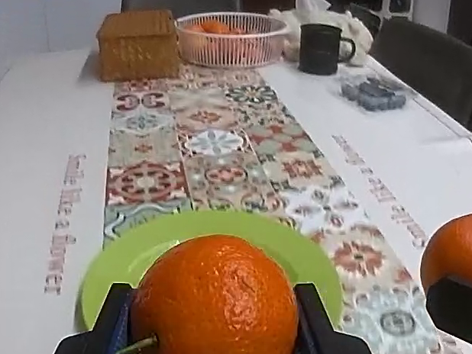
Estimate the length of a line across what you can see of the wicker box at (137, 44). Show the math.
Actual size ≈ 15.3 cm
Edge pixels: (99, 48), (176, 42)
Apparent size = √((176 − 99)² + (48 − 42)²) = 77 px
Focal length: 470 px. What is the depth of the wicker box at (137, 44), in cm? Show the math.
Depth = focal length × actual size / apparent size = 470 × 15.3 / 77 = 93.4 cm
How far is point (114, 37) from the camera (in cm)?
88.1
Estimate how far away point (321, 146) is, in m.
0.670
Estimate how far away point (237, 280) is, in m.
0.101
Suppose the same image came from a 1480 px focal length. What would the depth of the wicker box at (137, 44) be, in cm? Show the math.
Depth = focal length × actual size / apparent size = 1480 × 15.3 / 77 = 294.1 cm
